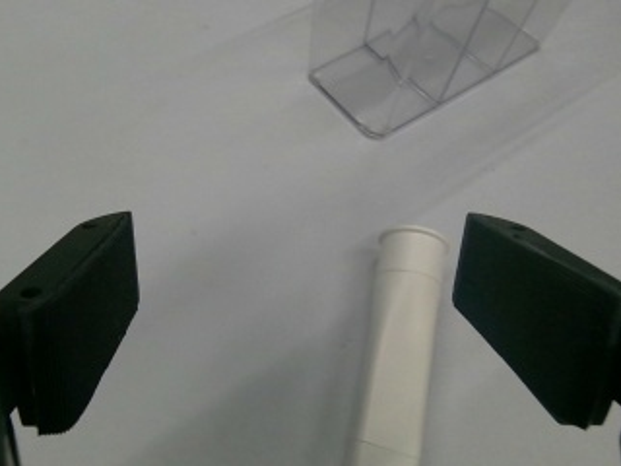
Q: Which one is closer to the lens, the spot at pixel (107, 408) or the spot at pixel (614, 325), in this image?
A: The spot at pixel (614, 325)
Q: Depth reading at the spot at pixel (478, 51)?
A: 0.206 meters
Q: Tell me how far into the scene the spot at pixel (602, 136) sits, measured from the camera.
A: 0.225 meters
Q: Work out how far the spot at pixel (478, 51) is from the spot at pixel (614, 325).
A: 0.171 meters
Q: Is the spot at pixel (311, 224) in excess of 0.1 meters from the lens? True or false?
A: True
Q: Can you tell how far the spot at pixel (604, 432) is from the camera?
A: 0.156 meters
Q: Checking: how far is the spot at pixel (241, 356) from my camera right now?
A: 0.159 meters
